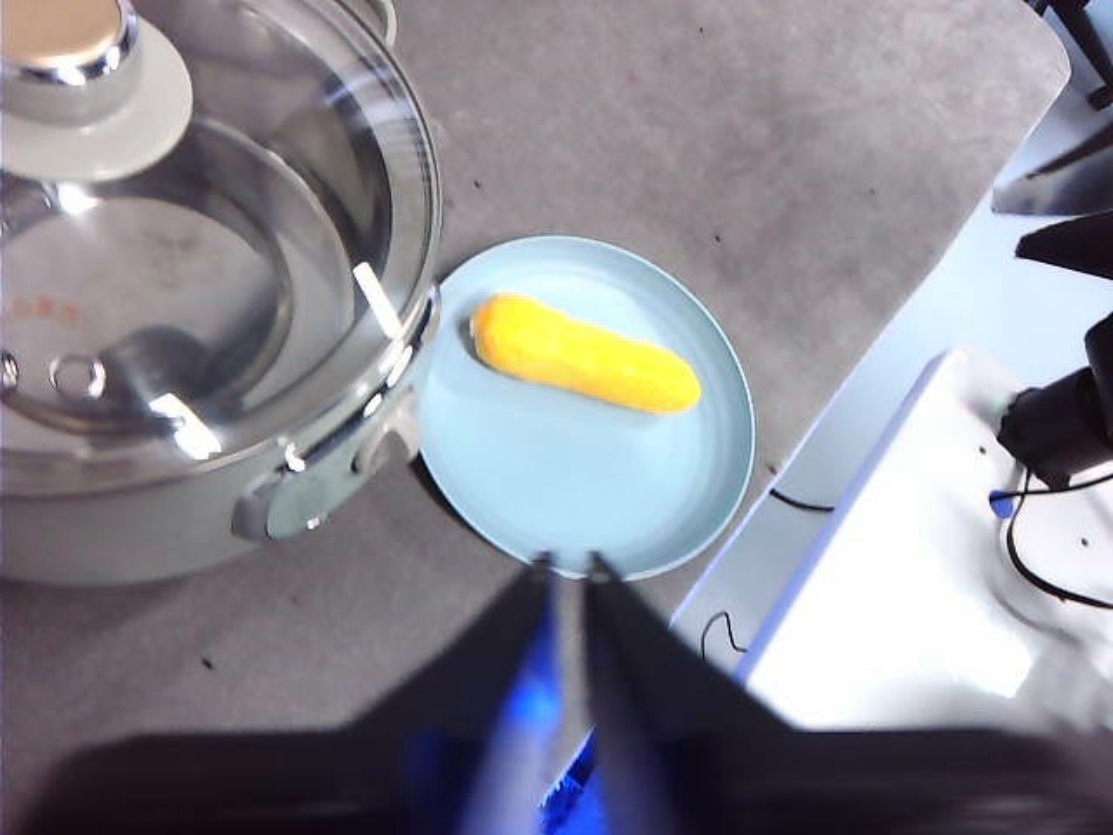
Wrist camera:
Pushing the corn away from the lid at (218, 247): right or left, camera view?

right

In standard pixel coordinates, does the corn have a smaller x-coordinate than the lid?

no

